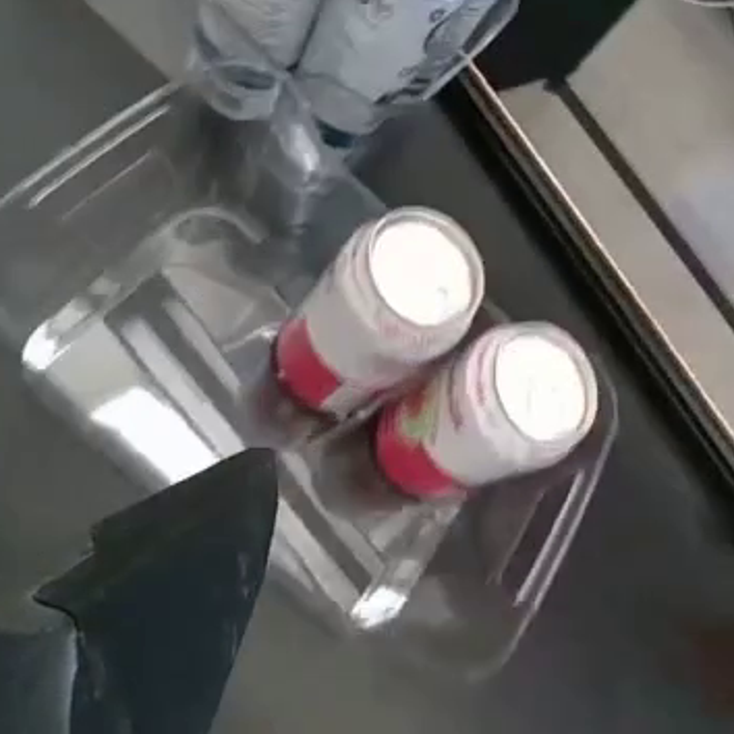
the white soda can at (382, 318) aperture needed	60 mm
